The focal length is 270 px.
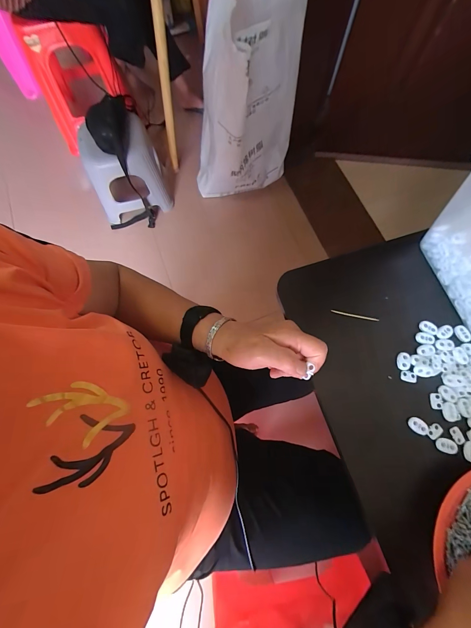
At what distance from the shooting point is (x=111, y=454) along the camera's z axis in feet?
0.717

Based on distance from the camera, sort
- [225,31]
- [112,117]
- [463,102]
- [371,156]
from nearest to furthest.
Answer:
1. [225,31]
2. [112,117]
3. [463,102]
4. [371,156]

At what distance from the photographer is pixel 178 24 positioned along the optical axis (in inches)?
62.72

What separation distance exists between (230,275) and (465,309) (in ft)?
3.516

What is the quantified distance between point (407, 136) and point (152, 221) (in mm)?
1268

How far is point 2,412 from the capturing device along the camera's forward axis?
0.181 m

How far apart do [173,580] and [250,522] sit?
0.437 feet

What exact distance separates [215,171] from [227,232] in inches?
10.11

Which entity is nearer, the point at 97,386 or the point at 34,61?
the point at 97,386

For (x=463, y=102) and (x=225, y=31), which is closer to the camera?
(x=225, y=31)

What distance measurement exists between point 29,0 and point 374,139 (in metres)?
1.436

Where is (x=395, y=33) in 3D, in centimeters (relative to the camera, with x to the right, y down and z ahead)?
(58.6, -102.8, 101.7)

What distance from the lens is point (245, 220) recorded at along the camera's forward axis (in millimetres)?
1280

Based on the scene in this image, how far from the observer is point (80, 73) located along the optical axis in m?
1.373

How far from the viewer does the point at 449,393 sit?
1.101 feet

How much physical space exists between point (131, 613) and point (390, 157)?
1.774 meters

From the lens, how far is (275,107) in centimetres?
99.9

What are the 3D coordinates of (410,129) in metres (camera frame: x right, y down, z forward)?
(0.809, -0.854, 1.281)

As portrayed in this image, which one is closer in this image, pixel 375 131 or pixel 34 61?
pixel 34 61

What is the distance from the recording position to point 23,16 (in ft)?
3.117

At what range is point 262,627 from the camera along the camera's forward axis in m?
0.486

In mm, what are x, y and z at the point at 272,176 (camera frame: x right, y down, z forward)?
(178, -670, 1345)

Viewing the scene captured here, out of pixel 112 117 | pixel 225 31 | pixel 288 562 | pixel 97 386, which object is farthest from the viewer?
pixel 112 117
